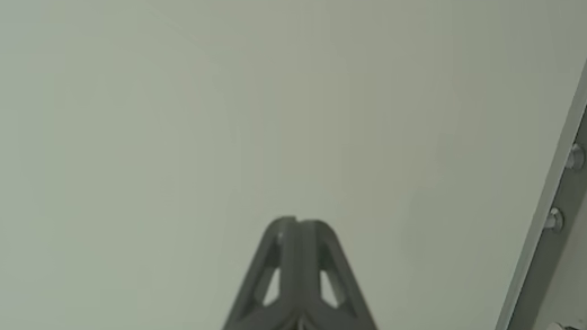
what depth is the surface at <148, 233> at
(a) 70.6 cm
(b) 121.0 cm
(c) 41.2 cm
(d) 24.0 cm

(a)

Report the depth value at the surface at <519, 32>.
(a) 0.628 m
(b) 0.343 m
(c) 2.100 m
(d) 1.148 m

(a)

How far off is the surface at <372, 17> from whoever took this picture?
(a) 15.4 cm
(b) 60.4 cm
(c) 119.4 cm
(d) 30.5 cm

(b)

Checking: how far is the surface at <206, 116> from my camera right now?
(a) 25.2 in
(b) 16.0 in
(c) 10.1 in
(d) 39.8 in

(a)

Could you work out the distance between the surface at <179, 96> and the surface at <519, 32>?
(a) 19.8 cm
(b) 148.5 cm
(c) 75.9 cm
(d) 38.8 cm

(d)

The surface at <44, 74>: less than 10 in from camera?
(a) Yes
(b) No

(b)

